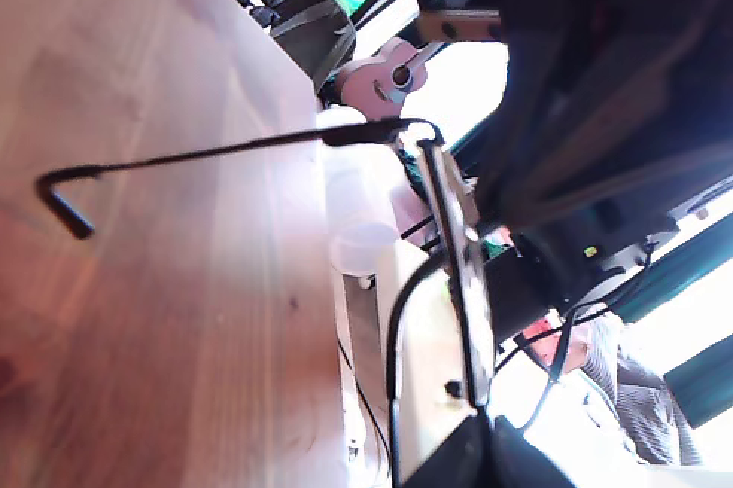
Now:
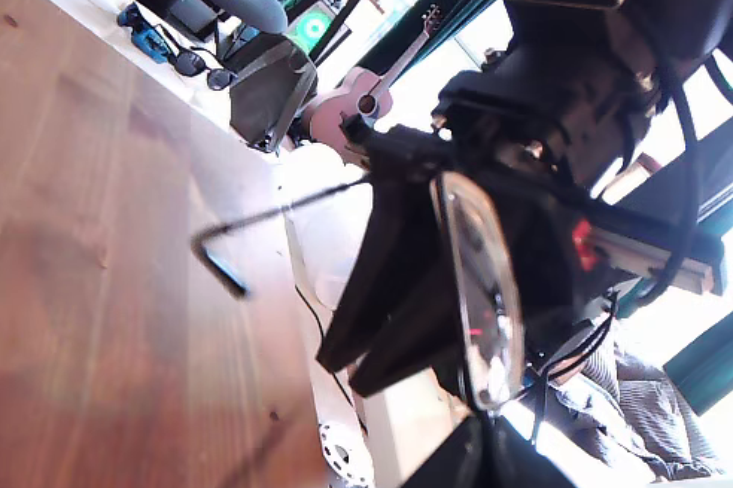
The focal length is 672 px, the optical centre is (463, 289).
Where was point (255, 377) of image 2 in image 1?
[278, 263]
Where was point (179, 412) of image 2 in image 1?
[200, 272]
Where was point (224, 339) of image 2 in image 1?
[250, 220]
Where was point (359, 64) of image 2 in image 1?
[399, 35]
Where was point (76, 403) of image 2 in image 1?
[97, 233]
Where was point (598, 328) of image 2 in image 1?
[628, 280]
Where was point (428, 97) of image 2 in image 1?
[460, 83]
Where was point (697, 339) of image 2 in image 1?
[702, 353]
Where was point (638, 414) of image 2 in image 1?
[633, 418]
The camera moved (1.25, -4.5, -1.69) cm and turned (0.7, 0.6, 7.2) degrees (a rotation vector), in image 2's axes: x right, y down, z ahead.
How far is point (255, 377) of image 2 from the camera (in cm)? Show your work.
In image 1: (278, 263)
Lens distortion: small
With the camera's turn undone = (278, 263) rotated by (-0.7, -0.6, -7.2) degrees = (269, 295)
Disparity in y = 295 − 377 = -82 px
Pixels from centre = 295 − 289 = 6 px
Depth = (focal length × move down − pixels from centre × move ahead) / disparity = (672 × (-4.5) − 6 × (-1.69)) / (-82) = (-3024 − (-10.14)) / (-82) = -3013.86 / (-82) = 36.8 cm
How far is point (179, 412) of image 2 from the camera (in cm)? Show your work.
In image 1: (200, 272)
Lens distortion: small
With the camera's turn undone = (200, 272) rotated by (-0.7, -0.6, -7.2) degrees = (192, 314)
Disparity in y = 314 − 412 = -98 px
Pixels from centre = 314 − 289 = 25 px
Depth = (focal length × move down − pixels from centre × move ahead) / disparity = (672 × (-4.5) − 25 × (-1.69)) / (-98) = (-3024 − (-42.25)) / (-98) = -2981.75 / (-98) = 30.4 cm
